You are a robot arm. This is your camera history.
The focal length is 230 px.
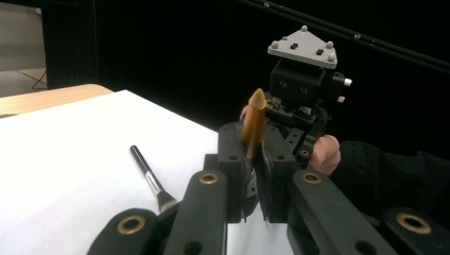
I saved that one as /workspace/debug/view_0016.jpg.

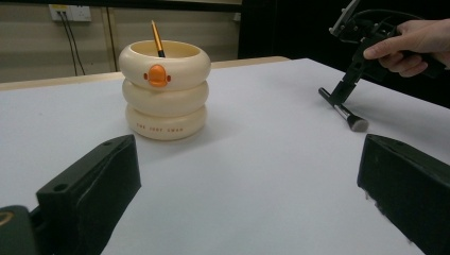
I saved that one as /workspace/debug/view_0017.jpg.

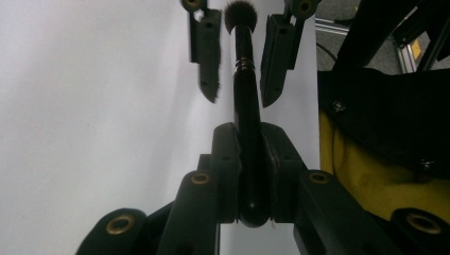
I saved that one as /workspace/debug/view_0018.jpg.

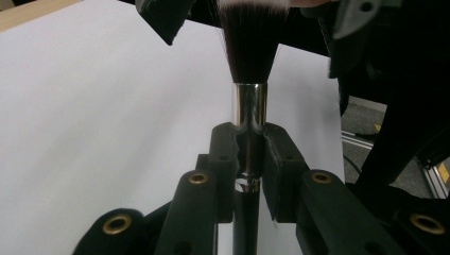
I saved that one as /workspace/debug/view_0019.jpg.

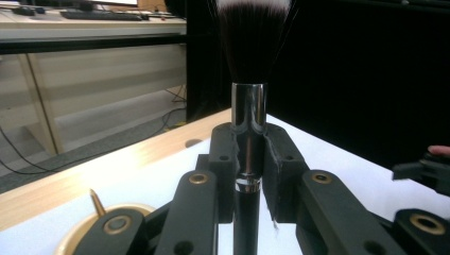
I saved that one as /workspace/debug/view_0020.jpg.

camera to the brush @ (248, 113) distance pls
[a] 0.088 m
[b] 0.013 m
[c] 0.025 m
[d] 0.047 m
a
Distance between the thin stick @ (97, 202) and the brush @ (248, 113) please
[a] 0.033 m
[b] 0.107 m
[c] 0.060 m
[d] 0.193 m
d
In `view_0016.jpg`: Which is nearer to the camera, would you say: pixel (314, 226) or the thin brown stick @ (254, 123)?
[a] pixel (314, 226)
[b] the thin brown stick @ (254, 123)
a
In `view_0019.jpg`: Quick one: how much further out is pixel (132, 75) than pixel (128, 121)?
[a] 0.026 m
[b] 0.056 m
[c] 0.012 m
b
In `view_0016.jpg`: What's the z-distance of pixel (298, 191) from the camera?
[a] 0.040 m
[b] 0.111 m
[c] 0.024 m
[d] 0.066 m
d
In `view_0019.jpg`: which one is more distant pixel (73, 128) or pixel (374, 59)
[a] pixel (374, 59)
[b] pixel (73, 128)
a
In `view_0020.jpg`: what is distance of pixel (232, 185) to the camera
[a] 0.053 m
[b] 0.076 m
b
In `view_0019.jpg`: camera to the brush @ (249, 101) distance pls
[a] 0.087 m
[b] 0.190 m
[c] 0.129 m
a
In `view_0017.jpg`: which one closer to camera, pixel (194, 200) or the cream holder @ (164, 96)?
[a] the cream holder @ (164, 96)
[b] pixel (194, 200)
b
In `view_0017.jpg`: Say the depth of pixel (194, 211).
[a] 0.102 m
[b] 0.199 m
b
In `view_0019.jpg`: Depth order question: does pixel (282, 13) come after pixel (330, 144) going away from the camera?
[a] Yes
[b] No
b
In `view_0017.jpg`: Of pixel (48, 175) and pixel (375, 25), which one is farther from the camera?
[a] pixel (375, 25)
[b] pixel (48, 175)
a
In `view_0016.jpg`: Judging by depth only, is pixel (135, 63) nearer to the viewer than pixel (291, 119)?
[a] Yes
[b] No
b
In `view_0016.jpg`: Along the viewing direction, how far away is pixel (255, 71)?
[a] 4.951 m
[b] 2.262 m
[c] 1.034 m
c
